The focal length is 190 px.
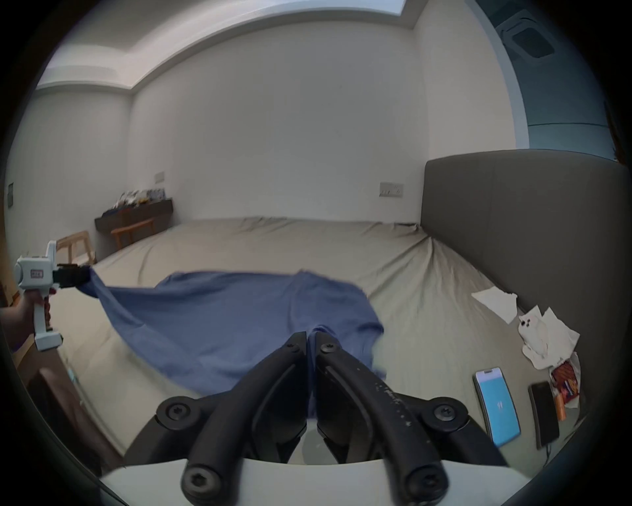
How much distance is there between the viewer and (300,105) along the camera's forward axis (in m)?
1.083

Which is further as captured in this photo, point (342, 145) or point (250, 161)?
point (250, 161)

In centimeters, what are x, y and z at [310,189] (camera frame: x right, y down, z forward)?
(-3.8, -46.7, 131.4)

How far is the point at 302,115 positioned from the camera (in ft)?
3.651

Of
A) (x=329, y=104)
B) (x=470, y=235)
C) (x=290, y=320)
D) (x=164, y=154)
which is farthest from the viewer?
(x=164, y=154)

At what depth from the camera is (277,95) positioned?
105.9 centimetres

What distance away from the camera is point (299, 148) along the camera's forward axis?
121.1cm

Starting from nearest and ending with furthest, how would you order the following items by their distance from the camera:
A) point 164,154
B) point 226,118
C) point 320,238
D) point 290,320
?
point 290,320, point 320,238, point 226,118, point 164,154

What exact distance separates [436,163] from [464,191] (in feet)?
1.203

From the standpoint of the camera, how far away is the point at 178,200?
1.467 meters

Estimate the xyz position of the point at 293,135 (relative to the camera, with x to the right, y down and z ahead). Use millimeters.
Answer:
(-167, -856, 1178)

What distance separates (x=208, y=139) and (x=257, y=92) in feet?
1.847

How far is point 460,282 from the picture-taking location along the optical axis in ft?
1.707

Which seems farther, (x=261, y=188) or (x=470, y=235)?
(x=261, y=188)

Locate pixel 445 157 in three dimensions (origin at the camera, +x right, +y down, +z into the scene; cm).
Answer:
(74.7, -55.4, 81.7)

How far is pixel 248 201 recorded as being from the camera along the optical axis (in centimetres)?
139.9

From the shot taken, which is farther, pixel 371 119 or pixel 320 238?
pixel 371 119

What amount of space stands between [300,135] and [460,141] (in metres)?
1.045

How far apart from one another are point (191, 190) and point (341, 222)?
4.529 ft

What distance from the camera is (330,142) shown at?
117.0cm

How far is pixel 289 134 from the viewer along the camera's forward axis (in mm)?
1177

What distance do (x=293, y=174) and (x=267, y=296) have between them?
107.7 centimetres

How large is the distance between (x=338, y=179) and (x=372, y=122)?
50.2cm
